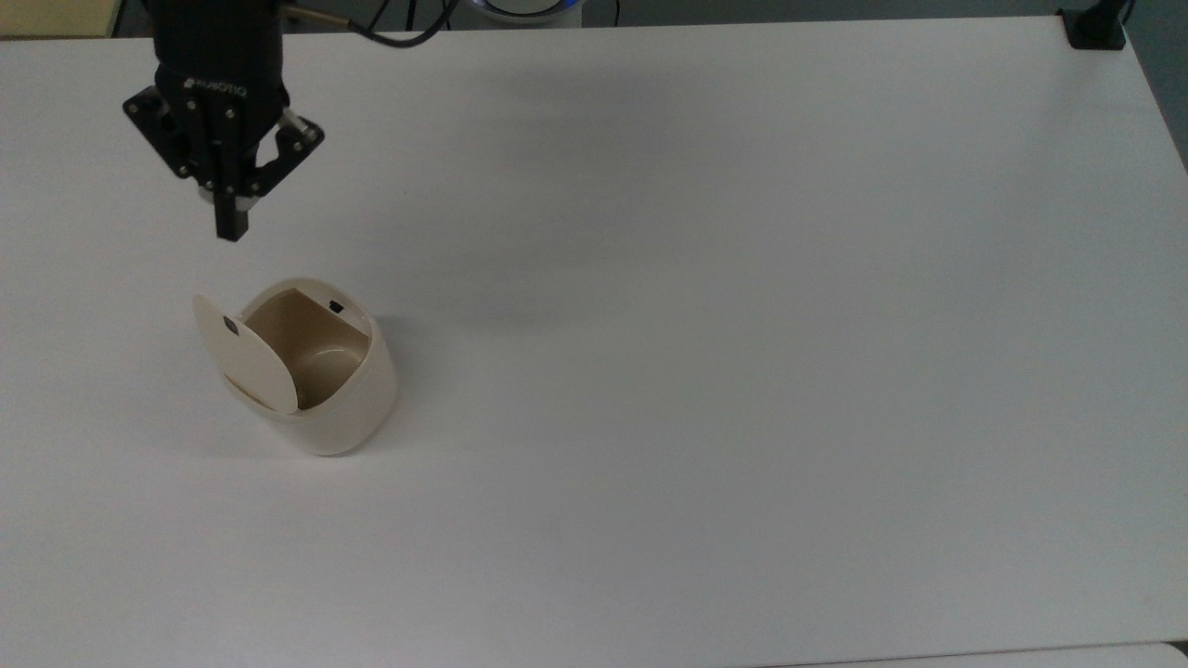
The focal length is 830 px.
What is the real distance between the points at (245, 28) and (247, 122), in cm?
6.7
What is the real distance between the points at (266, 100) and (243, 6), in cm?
6.0
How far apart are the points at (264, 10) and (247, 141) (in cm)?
8.9
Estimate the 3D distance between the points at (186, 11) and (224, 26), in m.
0.02
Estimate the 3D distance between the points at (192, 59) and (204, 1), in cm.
3.4
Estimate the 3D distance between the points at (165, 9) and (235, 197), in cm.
13.5
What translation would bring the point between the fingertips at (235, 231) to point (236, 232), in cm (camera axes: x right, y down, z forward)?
0.6, 0.2, -1.2
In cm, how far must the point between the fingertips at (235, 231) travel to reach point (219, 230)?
1.4
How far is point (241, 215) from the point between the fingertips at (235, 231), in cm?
2.2
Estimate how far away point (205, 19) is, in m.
0.47
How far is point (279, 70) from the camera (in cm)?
52.3
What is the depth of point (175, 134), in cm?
55.5
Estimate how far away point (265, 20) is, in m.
0.49
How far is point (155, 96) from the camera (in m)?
0.54
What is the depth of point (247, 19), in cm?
48.2
